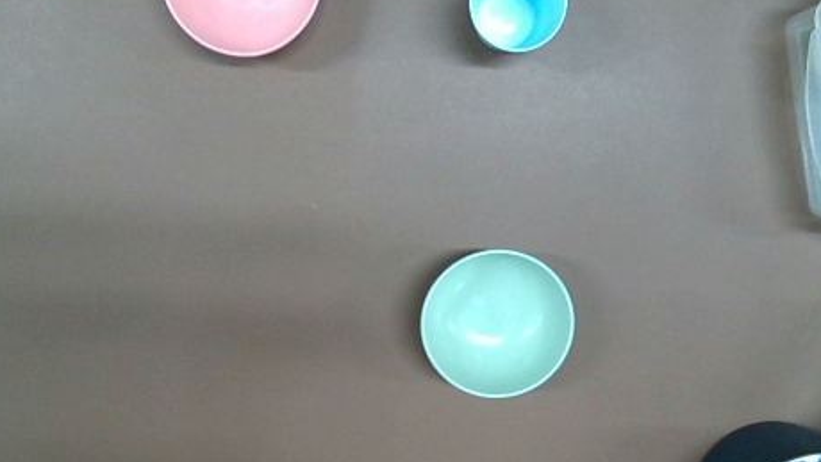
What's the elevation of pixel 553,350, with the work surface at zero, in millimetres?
29 mm
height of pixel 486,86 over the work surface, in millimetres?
0 mm
